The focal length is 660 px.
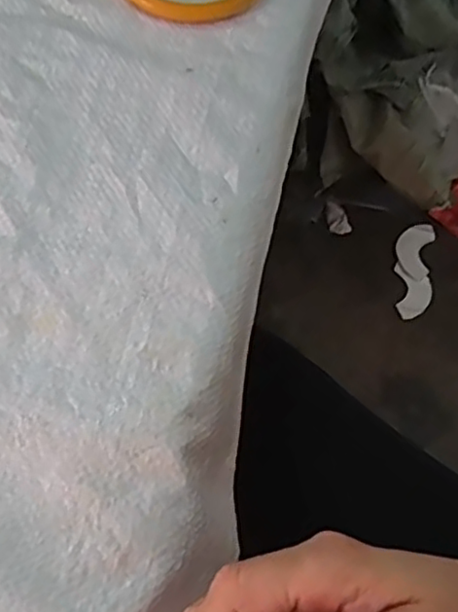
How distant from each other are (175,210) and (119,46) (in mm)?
111

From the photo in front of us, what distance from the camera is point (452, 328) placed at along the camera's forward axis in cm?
110.5

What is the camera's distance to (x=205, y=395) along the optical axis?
300 millimetres

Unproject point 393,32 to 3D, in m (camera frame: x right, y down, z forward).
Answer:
(0.206, -0.342, 0.857)

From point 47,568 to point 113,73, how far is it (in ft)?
0.839

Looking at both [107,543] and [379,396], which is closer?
[107,543]

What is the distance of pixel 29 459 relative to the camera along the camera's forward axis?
0.274 m

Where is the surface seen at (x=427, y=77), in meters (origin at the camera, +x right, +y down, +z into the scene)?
(0.280, -0.321, 0.961)

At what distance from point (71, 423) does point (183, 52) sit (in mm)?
217

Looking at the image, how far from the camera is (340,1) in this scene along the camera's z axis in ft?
2.566

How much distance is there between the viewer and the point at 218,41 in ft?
1.248

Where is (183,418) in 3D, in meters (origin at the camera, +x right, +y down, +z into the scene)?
(-0.020, 0.050, 0.289)

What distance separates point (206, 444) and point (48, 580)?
9.0cm

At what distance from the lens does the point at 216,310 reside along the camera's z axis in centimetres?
31.4

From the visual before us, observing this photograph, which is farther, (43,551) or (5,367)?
(5,367)

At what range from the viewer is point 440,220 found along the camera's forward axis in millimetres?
1191

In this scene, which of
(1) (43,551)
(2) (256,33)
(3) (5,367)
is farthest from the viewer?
(2) (256,33)

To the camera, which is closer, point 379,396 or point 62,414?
point 62,414

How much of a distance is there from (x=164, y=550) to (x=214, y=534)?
1.43 inches

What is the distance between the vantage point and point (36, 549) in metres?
0.258

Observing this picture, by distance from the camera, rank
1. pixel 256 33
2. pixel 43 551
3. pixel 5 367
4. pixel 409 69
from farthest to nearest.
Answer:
pixel 409 69
pixel 256 33
pixel 5 367
pixel 43 551

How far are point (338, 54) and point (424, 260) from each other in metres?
0.439

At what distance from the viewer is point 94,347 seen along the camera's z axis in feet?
0.983
